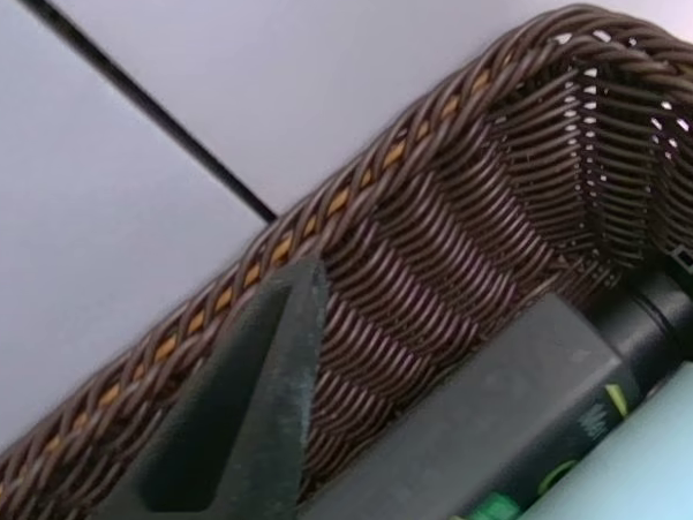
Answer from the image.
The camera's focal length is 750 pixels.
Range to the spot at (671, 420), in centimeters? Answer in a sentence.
Looking through the camera, the spot at (671, 420) is about 18.4 centimeters away.
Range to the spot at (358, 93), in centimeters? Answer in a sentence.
Looking through the camera, the spot at (358, 93) is about 20.6 centimeters away.
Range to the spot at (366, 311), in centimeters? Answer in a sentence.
Looking through the camera, the spot at (366, 311) is about 25.1 centimeters away.
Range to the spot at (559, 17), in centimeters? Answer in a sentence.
Looking through the camera, the spot at (559, 17) is about 21.5 centimeters away.
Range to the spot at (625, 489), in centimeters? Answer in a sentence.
Looking through the camera, the spot at (625, 489) is about 18.3 centimeters away.
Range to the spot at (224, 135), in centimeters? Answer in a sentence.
Looking through the camera, the spot at (224, 135) is about 19.0 centimeters away.
